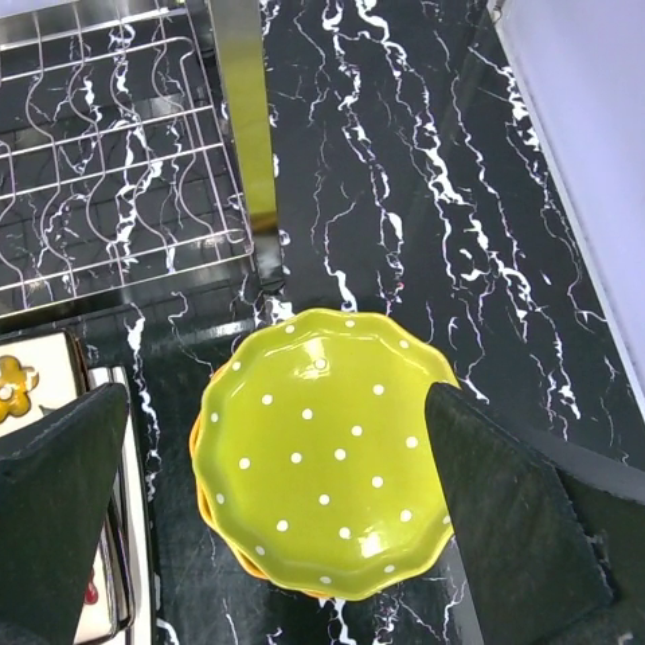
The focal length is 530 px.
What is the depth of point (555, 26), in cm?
47.4
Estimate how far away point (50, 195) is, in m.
0.48
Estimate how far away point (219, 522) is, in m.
0.36
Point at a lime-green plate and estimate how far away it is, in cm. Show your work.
Pixel: (312, 462)
Edges: (319, 595), (327, 310)
Apparent span = √((327 − 319)² + (595 − 310)²) = 285 px
Physical span ≈ 19.4 cm
Distance = focal length × physical span ÷ apparent span = 530 × 19.4 ÷ 285 = 36.1 cm
